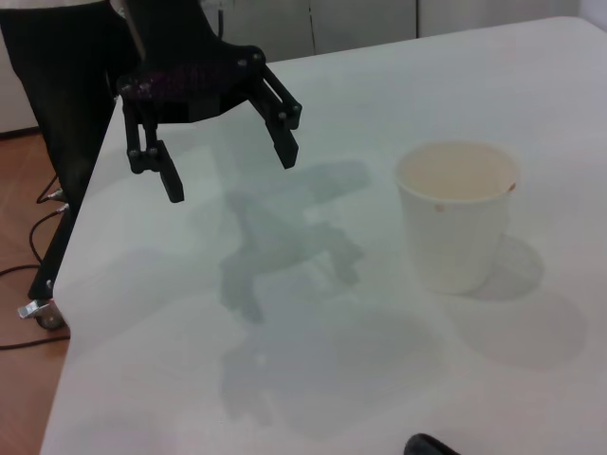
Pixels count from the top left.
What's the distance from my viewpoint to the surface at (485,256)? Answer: Roughly 37.8 cm from the viewpoint.
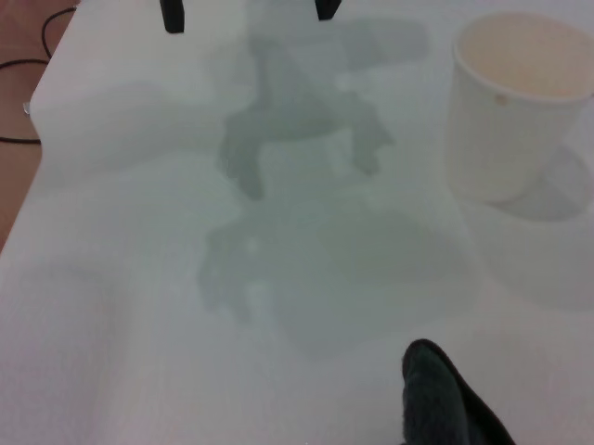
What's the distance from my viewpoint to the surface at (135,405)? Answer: Roughly 25.8 cm from the viewpoint.
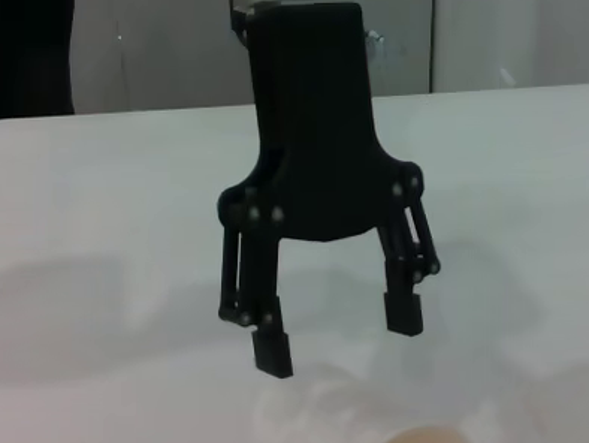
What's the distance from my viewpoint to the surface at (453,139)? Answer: Roughly 75.2 cm from the viewpoint.
